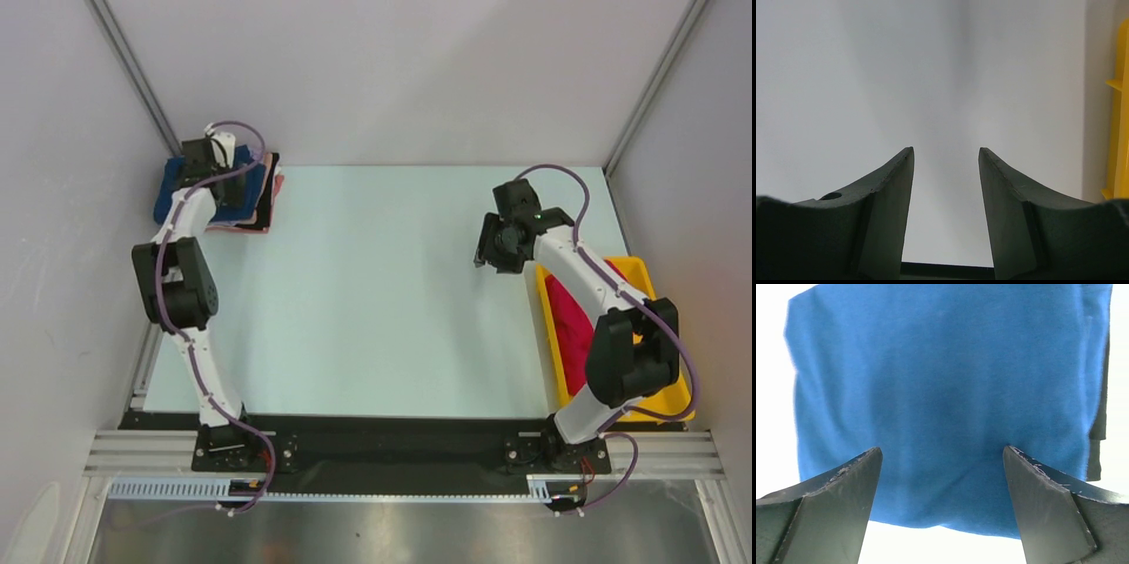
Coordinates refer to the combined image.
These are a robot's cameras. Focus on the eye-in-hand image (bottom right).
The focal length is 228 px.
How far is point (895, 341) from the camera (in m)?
0.173
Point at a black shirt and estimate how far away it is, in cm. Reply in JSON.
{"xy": [1101, 413], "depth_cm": 18.5}
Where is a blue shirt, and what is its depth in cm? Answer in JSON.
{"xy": [942, 371], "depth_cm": 16.6}
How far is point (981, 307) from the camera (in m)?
0.156
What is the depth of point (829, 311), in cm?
19.1
